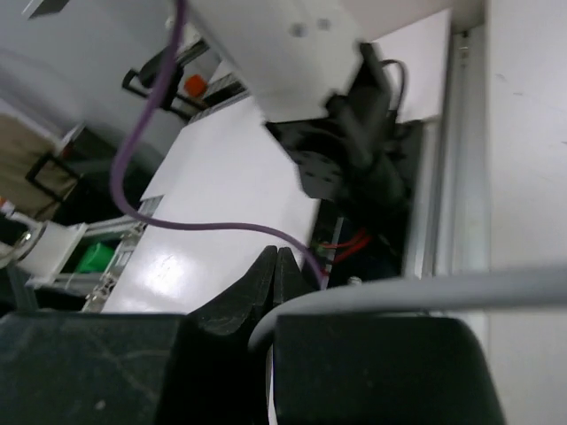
**Question:** Determine the distance from the surface at (209, 189) to the surface at (96, 181). Give it in millimetres.
**Answer:** My estimate is 2033 mm.

**Question:** Next: the surface at (332, 47) or the surface at (260, 121), which is closer to the camera?
**Answer:** The surface at (332, 47), I think.

**Question:** Measure how far the surface at (345, 396) and the surface at (332, 47) are from each other. Give it in millimetres.
**Answer:** About 200 mm.

**Question:** is the surface at (255, 123) further away than 320 mm from cam
**Answer:** Yes.

**Question:** Distance of the surface at (345, 396) from the lens, in millimetres?
**Answer:** Roughly 29 mm.

**Question:** Identify the one closer to the camera: the surface at (209, 189) or the surface at (96, 181).
**Answer:** It looks like the surface at (209, 189) is nearer.

**Question:** Tell me if the surface at (349, 168) is nearer to the camera than 500 mm.
**Answer:** Yes.

